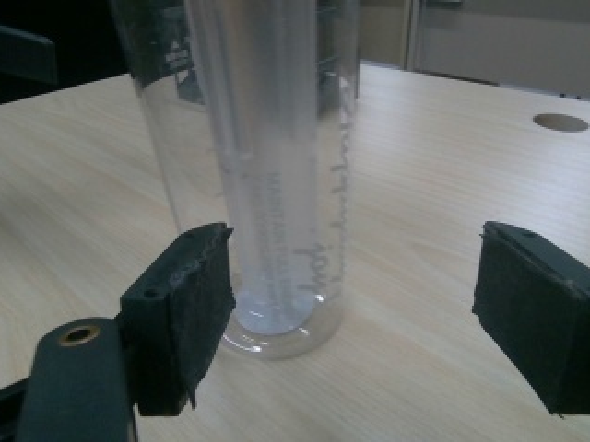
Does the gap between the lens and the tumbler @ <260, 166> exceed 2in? yes
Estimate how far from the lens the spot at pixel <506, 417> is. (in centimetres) 15.1cm or so.
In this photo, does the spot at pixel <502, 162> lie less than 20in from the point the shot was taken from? yes
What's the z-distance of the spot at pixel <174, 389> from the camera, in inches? That's 2.8in.
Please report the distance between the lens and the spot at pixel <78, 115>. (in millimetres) Somewhere near 458mm.
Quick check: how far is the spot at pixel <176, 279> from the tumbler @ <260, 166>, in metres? Estimated: 0.061m.
